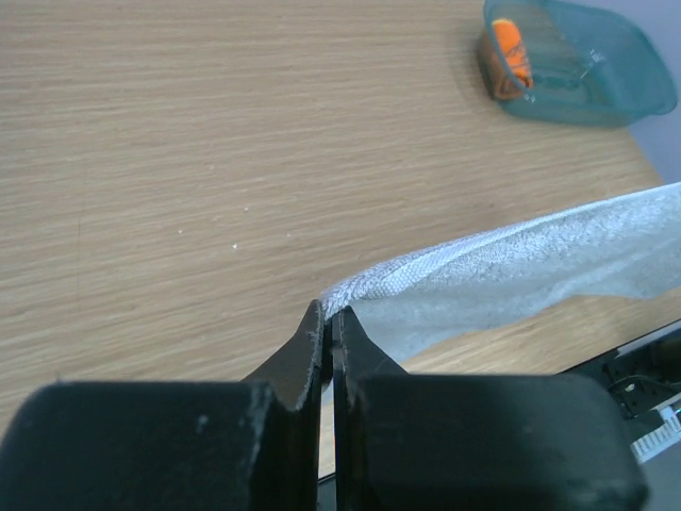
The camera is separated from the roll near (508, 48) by 69.7 cm.
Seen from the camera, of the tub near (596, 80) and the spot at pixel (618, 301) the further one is the tub near (596, 80).
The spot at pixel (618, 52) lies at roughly 81.0 cm from the camera.
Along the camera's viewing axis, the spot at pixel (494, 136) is 67.8 cm out.
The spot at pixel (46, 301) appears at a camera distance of 41.5 cm.
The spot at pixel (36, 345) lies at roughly 39.8 cm from the camera.
